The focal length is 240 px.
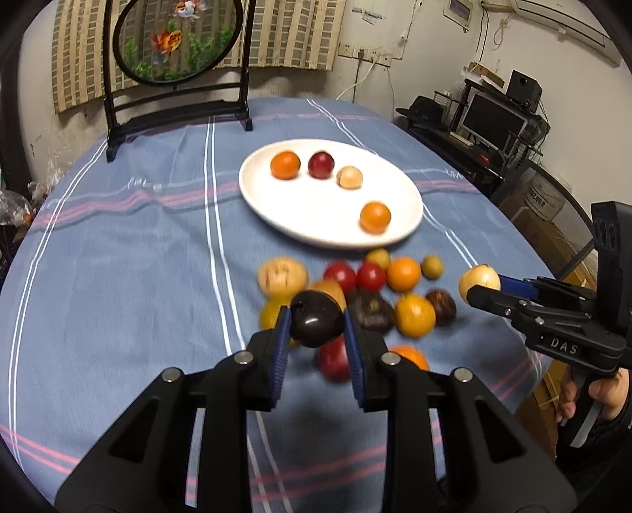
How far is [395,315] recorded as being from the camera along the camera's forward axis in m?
0.205

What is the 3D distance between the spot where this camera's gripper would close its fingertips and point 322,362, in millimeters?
55

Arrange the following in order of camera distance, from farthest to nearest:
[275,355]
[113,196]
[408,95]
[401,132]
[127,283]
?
[408,95] > [401,132] > [113,196] > [127,283] > [275,355]

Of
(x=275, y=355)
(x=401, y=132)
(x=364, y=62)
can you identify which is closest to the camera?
(x=275, y=355)

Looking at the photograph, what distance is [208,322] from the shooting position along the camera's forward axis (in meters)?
0.190

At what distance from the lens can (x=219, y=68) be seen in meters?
0.832

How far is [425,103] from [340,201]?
1206mm

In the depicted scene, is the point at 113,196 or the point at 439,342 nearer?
the point at 439,342

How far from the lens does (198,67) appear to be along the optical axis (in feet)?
1.260

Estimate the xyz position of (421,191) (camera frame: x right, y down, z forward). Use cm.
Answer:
(18.5, -10.5, 38.9)

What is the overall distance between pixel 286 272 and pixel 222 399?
15.5 cm

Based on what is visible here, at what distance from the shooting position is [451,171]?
0.478 m

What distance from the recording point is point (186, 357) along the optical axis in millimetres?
163

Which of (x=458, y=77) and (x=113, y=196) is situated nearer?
(x=113, y=196)

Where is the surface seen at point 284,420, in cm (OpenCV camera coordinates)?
(-2.2, 12.2, 14.3)

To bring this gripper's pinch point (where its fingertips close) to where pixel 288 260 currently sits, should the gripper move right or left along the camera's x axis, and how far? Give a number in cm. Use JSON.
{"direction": "left", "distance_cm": 2.5}

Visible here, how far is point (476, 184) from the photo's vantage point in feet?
3.036

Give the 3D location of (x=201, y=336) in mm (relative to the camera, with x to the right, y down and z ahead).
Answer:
(-96, 72, 180)

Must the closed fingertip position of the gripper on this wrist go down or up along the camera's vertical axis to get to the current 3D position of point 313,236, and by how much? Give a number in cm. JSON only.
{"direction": "up", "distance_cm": 4.8}

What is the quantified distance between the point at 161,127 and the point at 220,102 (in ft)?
0.550

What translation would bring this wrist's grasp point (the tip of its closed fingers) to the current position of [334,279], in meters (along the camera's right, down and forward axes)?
(0.017, -0.009, 0.088)

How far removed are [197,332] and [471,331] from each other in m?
0.275

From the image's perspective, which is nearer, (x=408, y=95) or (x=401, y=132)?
(x=401, y=132)

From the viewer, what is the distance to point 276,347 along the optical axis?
0.268 feet

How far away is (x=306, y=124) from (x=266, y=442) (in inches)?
23.21

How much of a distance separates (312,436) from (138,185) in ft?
1.268

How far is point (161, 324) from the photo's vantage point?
17.7cm
